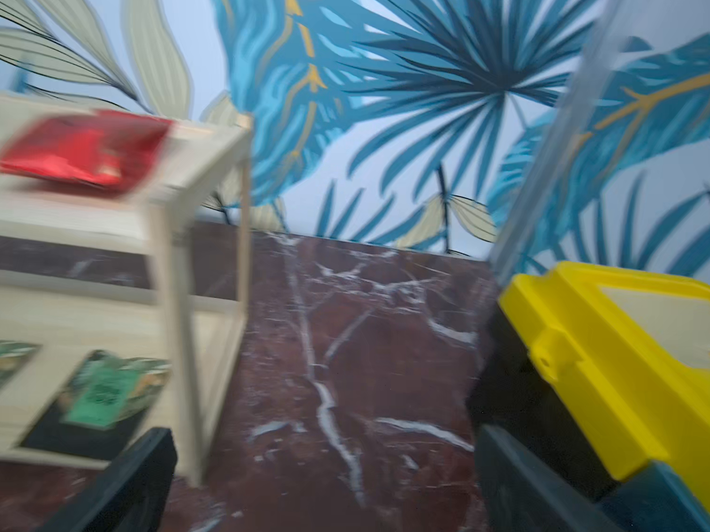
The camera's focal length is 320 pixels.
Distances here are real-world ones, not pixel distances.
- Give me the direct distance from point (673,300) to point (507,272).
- 407 millimeters
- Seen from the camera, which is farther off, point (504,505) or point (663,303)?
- That would be point (663,303).
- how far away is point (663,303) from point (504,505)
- About 252 millimeters apart.
